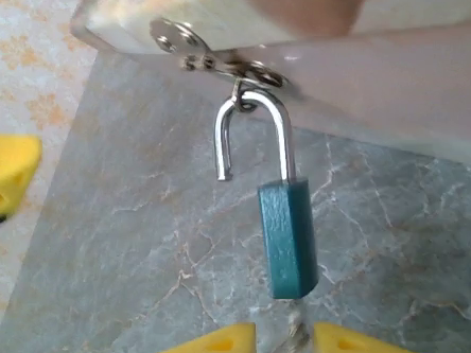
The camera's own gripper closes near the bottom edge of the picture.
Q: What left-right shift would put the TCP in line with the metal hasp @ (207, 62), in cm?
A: Left: 1.9 cm.
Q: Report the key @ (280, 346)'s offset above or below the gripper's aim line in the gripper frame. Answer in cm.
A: Down: 4.1 cm.
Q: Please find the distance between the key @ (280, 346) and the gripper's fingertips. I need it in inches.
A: 2.2 in.
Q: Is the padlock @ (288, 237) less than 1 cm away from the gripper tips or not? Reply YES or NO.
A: NO.
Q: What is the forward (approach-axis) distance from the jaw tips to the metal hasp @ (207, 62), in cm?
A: 3.3 cm.
